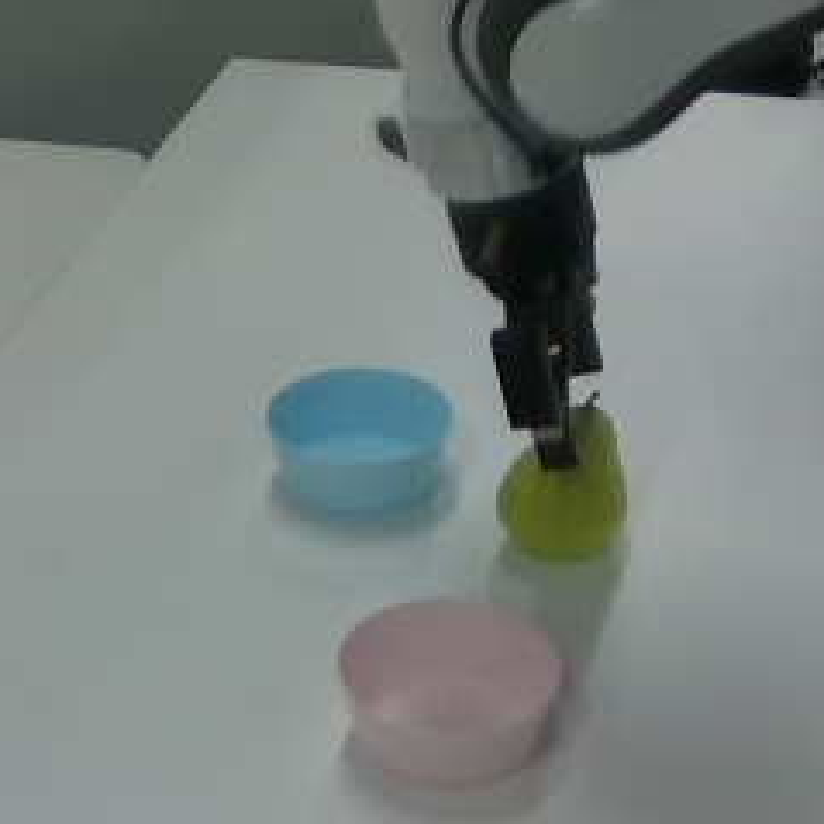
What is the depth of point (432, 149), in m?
1.086
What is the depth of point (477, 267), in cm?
112.9
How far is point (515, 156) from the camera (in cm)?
106.8
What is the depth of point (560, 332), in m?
1.141
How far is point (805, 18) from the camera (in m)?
0.896
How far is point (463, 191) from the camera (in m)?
1.089
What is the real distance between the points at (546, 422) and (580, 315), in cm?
11.9
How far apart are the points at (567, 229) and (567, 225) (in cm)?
0.2
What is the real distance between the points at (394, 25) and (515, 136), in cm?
8.2
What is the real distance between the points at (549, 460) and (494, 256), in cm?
12.2
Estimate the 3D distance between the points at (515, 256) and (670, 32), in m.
0.211
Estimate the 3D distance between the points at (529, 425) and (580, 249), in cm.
9.6
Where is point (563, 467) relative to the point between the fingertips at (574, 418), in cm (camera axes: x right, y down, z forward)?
-1.5, 3.1, -4.3
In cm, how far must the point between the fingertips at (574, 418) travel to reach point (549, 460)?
5.7
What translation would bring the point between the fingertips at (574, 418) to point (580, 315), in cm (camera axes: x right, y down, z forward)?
0.5, -6.0, 0.6
